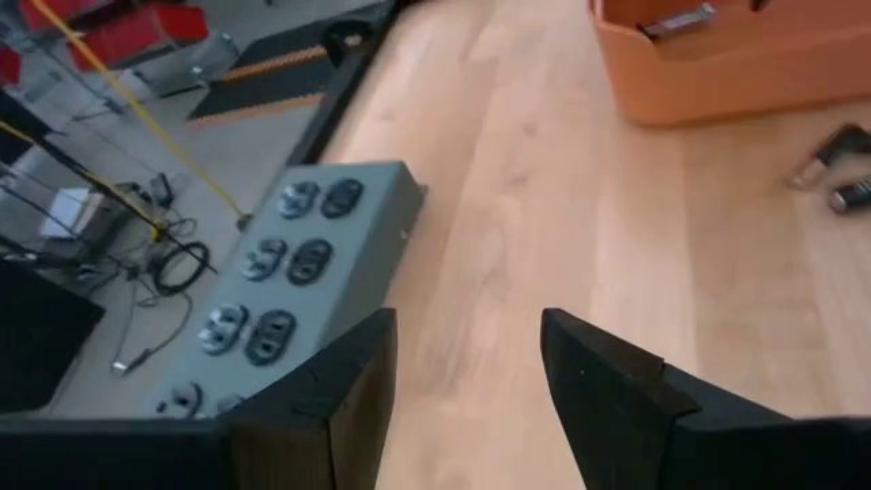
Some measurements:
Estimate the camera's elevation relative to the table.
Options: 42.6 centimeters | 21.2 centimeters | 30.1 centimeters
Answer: 21.2 centimeters
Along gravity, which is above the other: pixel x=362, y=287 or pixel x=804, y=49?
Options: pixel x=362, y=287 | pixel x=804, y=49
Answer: pixel x=804, y=49
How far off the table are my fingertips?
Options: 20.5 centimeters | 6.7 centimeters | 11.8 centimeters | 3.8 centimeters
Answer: 11.8 centimeters
